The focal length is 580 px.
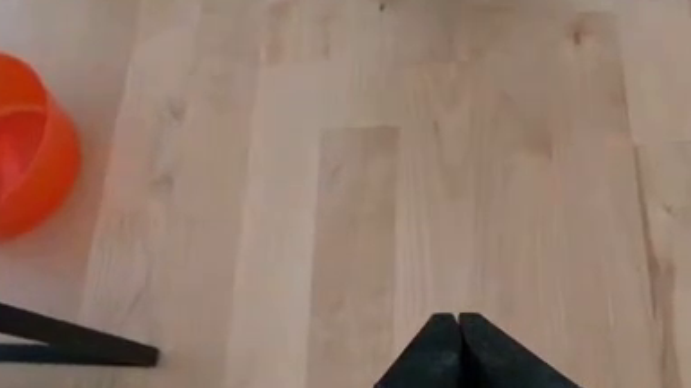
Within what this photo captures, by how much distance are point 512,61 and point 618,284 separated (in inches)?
6.11

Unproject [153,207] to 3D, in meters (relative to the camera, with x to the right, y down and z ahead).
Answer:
(-0.118, 0.009, 0.377)

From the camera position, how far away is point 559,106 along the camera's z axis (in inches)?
13.69

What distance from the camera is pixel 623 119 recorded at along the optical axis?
1.101ft

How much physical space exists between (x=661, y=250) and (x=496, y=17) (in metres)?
0.184

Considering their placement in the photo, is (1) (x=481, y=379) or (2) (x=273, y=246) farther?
(2) (x=273, y=246)

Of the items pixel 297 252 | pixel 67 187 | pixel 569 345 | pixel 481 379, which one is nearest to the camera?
pixel 481 379

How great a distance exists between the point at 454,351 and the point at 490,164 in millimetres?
270

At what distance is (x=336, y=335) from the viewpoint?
1.046ft

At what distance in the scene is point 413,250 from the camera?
330 mm

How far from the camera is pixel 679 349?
277mm

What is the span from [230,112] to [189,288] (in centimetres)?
11.9

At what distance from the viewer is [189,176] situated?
38.1 cm

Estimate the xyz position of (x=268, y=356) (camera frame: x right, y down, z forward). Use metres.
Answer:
(-0.042, 0.090, 0.322)

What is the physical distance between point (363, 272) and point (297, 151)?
9.1 cm

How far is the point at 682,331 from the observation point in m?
0.280

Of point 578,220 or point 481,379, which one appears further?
point 578,220

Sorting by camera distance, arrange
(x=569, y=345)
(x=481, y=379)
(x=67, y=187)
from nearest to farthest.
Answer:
(x=481, y=379), (x=569, y=345), (x=67, y=187)

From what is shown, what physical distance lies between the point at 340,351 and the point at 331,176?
0.350 feet

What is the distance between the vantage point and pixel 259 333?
0.329 metres

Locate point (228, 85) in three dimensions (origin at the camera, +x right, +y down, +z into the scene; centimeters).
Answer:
(-7.6, -7.1, 40.5)

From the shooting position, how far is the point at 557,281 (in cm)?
30.5

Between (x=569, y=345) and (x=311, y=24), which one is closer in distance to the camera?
(x=569, y=345)
